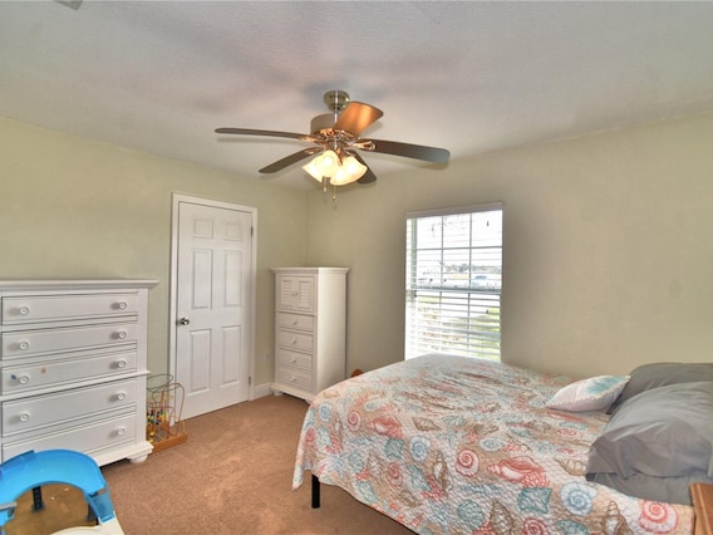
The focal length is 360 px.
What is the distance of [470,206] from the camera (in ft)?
10.3

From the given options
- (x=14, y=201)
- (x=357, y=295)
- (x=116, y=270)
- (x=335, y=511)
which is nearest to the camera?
(x=335, y=511)

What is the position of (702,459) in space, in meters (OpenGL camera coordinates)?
(1.13, -0.63, -1.16)

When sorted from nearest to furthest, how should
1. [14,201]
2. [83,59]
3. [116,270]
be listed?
1. [83,59]
2. [14,201]
3. [116,270]

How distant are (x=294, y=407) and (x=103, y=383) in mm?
1736

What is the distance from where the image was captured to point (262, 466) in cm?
258

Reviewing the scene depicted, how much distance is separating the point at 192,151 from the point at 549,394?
3.23m

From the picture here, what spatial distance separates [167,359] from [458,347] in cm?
262

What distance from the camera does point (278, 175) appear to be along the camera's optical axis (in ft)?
12.3

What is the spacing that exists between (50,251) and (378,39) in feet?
8.91

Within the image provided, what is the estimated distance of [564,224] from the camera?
106 inches

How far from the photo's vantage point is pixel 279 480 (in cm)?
242

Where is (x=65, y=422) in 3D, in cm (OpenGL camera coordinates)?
(-186, -99, -234)

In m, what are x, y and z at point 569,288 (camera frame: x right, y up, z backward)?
(1.58, -0.15, -2.65)

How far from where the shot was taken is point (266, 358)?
13.3 feet

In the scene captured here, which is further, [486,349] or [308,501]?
[486,349]

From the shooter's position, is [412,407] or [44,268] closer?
[412,407]

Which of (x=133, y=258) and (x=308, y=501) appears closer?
(x=308, y=501)

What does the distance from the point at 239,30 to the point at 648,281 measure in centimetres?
278

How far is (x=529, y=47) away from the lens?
5.20 feet

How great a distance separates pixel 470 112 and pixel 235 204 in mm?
2494

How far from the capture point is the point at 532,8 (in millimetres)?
1347

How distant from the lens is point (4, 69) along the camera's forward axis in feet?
6.11
